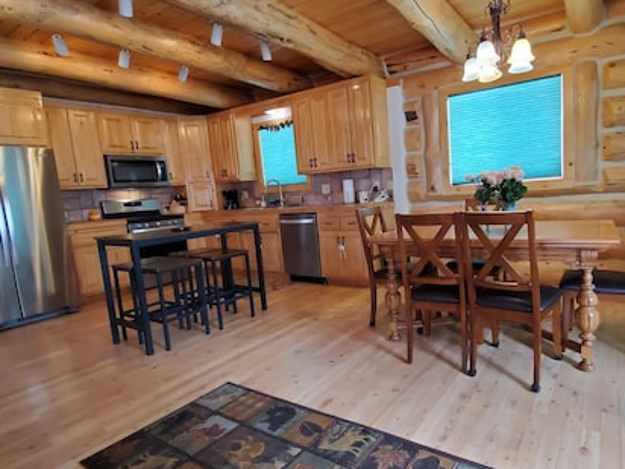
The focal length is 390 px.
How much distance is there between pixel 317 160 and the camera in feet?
16.5

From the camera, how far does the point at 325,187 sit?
215 inches

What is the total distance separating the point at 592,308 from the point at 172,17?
13.0 ft

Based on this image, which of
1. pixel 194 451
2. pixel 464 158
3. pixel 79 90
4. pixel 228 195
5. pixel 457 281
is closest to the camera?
pixel 194 451

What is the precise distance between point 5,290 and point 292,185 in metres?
3.37

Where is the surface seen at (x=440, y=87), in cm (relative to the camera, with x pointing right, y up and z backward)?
(145, 162, -427)

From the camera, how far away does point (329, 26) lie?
12.8 ft

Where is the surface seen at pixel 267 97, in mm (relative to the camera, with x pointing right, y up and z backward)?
(-612, 2025, -6070)

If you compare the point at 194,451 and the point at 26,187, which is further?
the point at 26,187

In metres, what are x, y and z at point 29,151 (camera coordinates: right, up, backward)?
(-2.82, 0.83, -4.40)

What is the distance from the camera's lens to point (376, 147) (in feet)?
14.9

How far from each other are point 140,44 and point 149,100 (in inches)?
91.0

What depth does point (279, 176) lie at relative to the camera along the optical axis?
5.94 meters

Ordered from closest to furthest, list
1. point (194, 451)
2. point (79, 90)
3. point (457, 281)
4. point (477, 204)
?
point (194, 451)
point (457, 281)
point (477, 204)
point (79, 90)

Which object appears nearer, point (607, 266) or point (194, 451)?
point (194, 451)

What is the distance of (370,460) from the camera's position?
5.33ft

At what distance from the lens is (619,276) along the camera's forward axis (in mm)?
2249

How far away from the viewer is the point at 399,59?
4.51m

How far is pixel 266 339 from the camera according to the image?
3.20m

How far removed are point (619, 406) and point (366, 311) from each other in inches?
84.7

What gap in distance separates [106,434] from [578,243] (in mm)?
2665

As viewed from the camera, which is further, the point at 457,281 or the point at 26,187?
the point at 26,187

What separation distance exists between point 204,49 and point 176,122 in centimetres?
214
